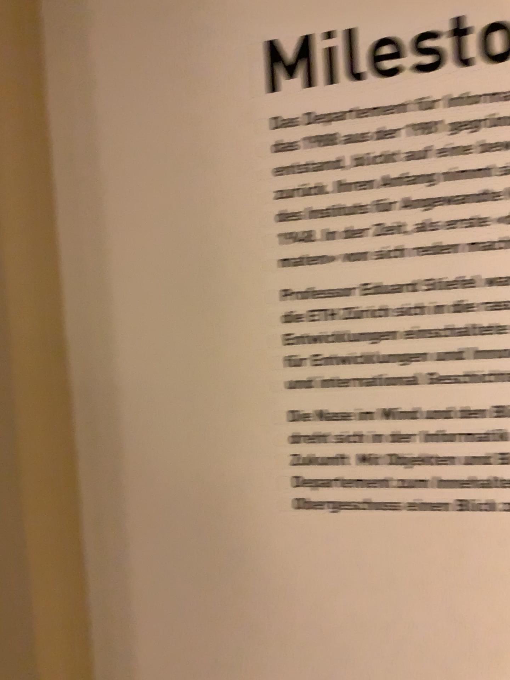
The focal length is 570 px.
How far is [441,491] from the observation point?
2.62 feet

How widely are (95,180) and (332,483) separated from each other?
0.58m

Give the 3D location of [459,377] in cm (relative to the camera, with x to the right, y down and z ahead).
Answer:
(30, 6, 82)

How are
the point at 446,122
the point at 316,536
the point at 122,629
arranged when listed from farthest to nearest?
the point at 122,629, the point at 316,536, the point at 446,122

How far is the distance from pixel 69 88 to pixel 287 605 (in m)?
0.85

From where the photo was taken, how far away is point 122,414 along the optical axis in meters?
0.89

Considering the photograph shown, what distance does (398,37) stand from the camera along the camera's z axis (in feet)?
2.56

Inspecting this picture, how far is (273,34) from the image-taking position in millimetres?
808

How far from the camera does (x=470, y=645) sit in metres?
0.80

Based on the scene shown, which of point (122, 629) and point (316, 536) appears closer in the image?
point (316, 536)

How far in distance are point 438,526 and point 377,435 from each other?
15 cm

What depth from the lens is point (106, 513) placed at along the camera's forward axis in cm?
90

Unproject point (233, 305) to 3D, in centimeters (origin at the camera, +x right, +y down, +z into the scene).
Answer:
(-3, -4, 84)

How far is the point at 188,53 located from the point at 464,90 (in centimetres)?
39

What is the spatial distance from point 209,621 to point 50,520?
0.95 feet

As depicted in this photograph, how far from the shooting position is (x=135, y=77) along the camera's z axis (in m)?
0.85

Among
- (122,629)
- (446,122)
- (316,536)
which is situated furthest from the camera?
(122,629)

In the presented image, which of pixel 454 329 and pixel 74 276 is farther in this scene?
pixel 454 329

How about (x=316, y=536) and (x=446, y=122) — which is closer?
(x=446, y=122)

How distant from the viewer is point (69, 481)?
2.90ft

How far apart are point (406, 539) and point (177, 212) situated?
0.58 meters

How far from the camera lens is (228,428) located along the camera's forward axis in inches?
33.8

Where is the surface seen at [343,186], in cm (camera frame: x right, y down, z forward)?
(13, -21, 81)
